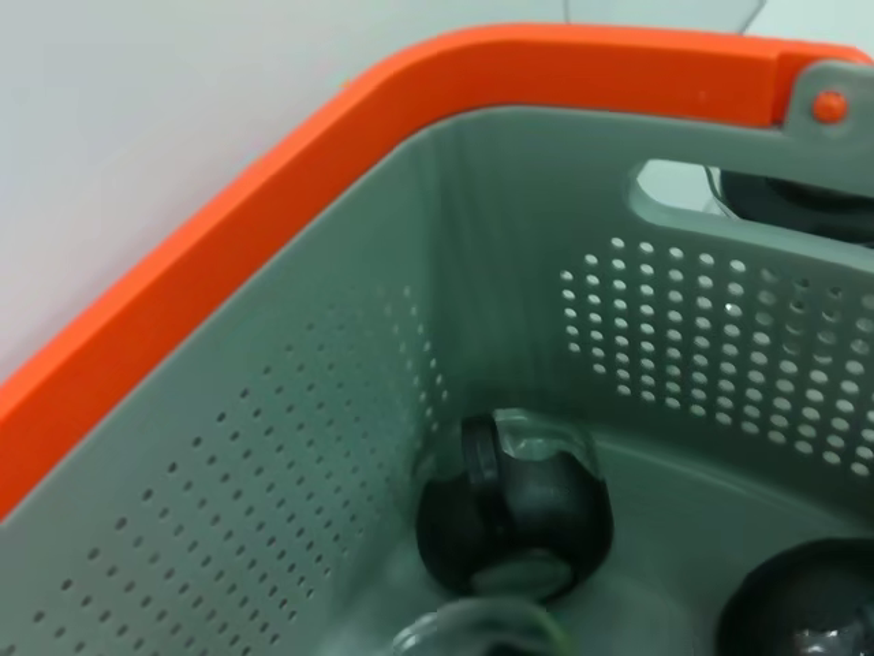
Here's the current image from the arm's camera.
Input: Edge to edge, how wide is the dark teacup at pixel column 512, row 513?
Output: 7.4 centimeters.
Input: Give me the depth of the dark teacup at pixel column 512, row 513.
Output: 30.4 centimeters.
